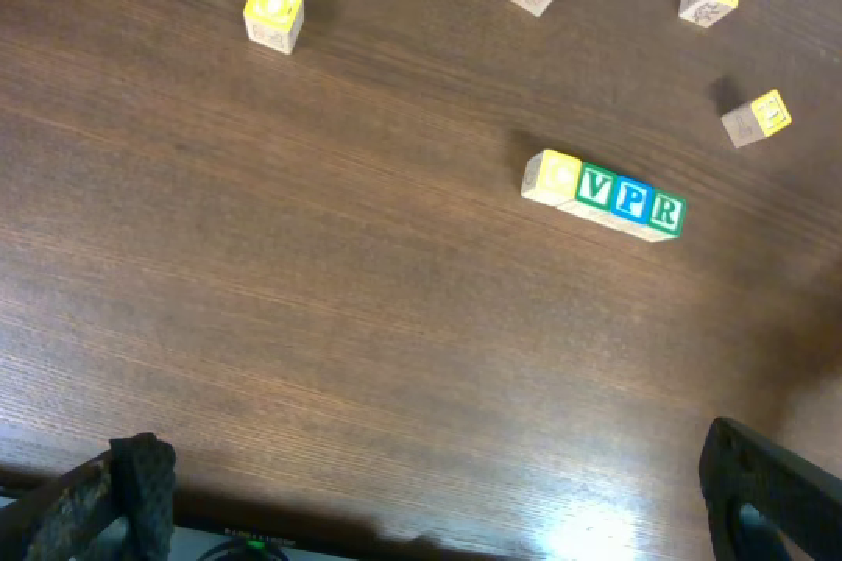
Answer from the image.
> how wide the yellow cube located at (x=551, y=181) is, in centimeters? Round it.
4 cm
